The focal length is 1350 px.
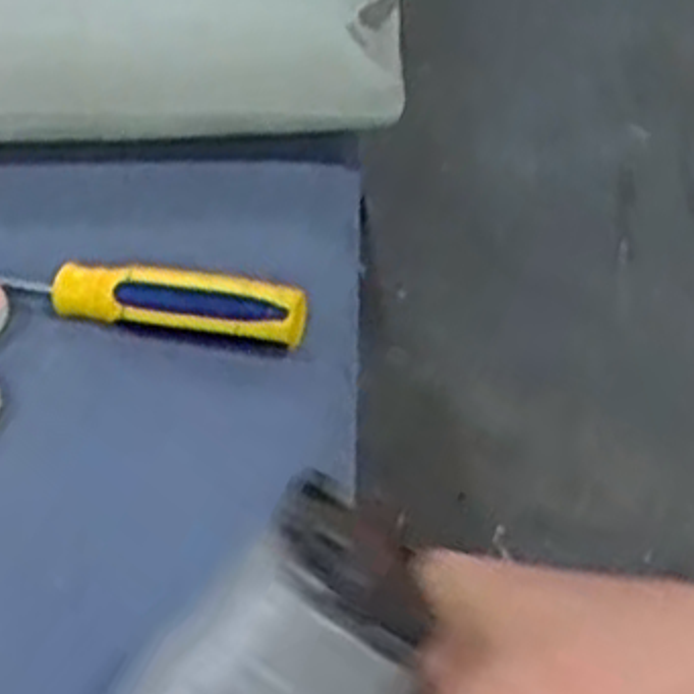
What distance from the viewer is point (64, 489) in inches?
20.62

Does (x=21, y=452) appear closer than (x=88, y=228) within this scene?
Yes

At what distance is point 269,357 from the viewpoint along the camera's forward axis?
1.896 ft

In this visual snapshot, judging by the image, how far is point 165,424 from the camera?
0.548 metres

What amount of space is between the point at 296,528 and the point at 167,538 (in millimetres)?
211

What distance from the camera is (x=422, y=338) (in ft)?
4.478

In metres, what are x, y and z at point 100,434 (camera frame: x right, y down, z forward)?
(-0.099, 0.035, 0.539)

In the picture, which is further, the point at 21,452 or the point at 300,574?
the point at 21,452

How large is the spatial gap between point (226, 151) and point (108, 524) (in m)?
0.218

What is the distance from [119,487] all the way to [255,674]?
8.61 inches

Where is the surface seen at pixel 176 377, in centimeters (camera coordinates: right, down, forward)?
(-7.2, 1.3, 56.6)

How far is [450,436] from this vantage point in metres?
1.417

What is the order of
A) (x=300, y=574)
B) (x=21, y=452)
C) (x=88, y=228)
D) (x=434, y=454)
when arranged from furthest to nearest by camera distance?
(x=434, y=454)
(x=88, y=228)
(x=21, y=452)
(x=300, y=574)

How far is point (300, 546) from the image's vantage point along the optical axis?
1.047 ft

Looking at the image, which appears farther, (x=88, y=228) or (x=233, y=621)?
(x=88, y=228)

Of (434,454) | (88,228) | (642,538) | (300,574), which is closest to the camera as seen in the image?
(300,574)

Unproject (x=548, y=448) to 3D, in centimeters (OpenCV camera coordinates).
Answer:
(20.3, 10.3, 139.1)

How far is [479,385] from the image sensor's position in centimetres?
138.3

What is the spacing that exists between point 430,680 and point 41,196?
382 mm

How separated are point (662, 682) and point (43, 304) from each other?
1.181 feet

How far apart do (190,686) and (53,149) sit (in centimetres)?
39.8

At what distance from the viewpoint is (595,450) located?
4.500ft

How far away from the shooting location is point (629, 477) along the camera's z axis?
1.385 meters
